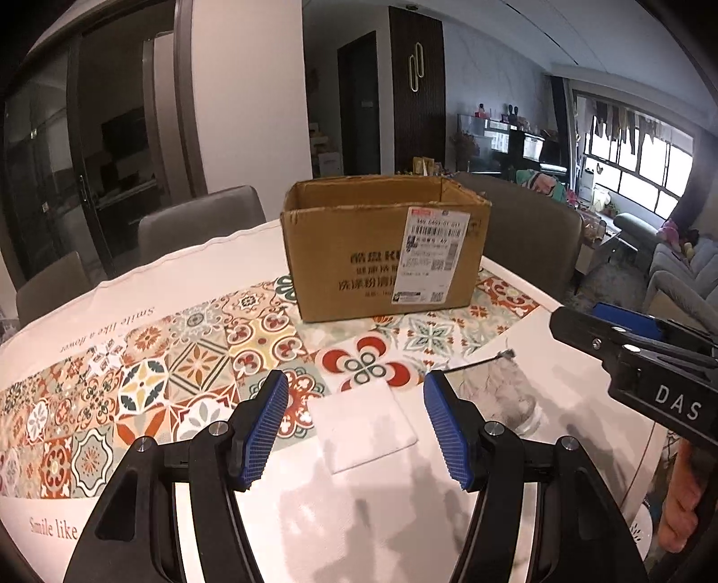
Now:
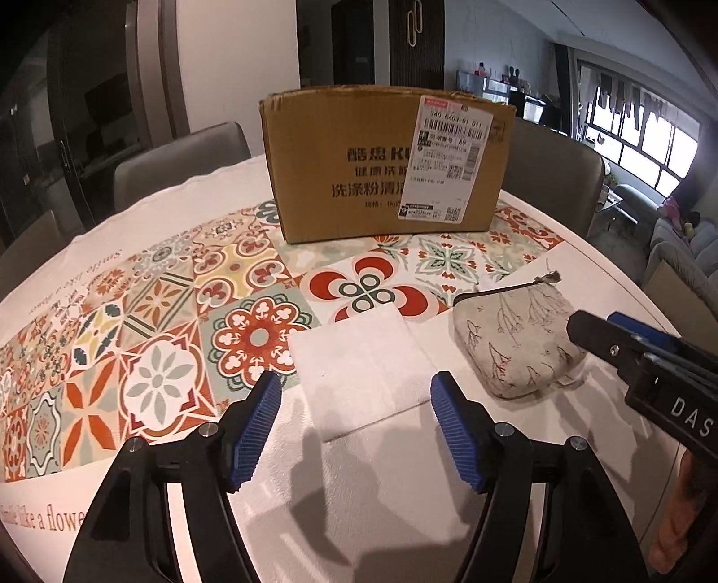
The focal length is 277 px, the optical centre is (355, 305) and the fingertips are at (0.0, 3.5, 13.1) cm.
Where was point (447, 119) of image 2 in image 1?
[430, 224]
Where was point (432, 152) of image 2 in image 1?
[418, 252]
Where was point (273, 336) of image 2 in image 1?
[296, 400]
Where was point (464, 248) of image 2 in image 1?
[446, 325]
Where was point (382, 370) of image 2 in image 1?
[374, 427]
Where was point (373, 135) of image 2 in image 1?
[370, 242]
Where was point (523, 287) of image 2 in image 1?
[484, 362]
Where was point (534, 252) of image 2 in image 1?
[507, 323]
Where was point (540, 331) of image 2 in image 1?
[492, 399]
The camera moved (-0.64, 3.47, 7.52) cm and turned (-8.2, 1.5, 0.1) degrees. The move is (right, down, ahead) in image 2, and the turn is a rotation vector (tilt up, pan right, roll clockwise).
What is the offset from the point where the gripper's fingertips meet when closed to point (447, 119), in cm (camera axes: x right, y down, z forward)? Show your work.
Same point in image 1: (430, 224)
Lens distortion: too large to triangulate
Estimated depth ≈ 18.6 cm
Right of the camera ≈ 7.7 cm
Down from the camera ≈ -15.8 cm
From the fingertips = (right, down, depth) - fingertips = (7.7, -15.8, 18.6) - (0.0, 3.5, 13.1) = (7.7, -19.3, 5.5) cm
Between the fingers? no
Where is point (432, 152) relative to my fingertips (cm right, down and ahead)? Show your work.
Same point in image 1: (418, 252)
Lens distortion: too large to triangulate
Estimated depth ≈ 21.0 cm
Right of the camera ≈ 6.8 cm
Down from the camera ≈ -13.5 cm
From the fingertips = (right, down, depth) - fingertips = (6.8, -13.5, 21.0) - (0.0, 3.5, 13.1) = (6.8, -17.0, 7.9) cm
Between the fingers? no
